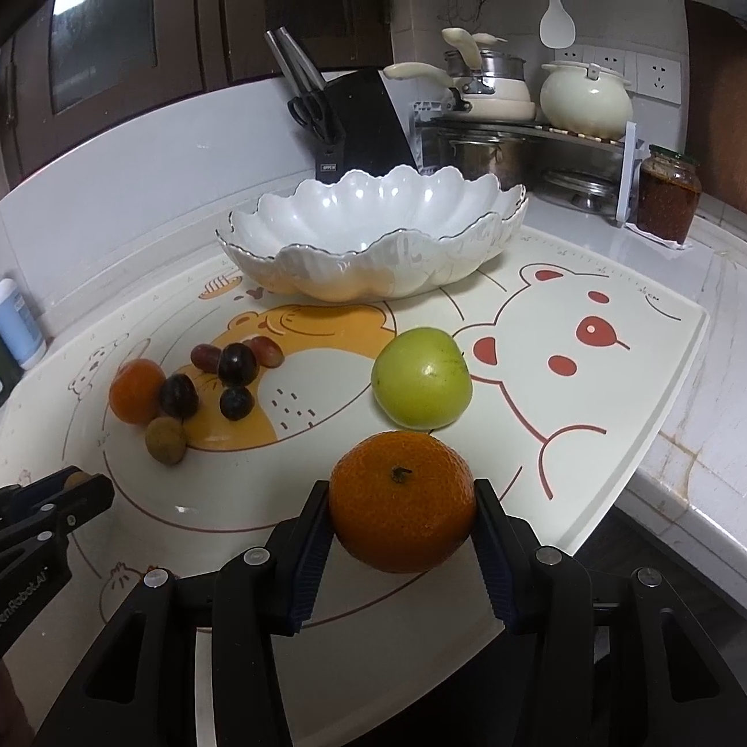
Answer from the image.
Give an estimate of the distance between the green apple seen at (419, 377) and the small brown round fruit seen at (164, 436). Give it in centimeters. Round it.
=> Estimated: 14 cm.
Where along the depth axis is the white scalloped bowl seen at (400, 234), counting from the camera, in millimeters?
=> The camera is 186 mm from the white scalloped bowl seen at (400, 234).
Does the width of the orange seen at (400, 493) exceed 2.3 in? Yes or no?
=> No.
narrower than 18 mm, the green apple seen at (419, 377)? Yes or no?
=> No.
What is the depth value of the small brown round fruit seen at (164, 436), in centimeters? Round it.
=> The depth is 16 cm.
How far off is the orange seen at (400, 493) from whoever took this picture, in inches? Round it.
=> It's about 4 in away.
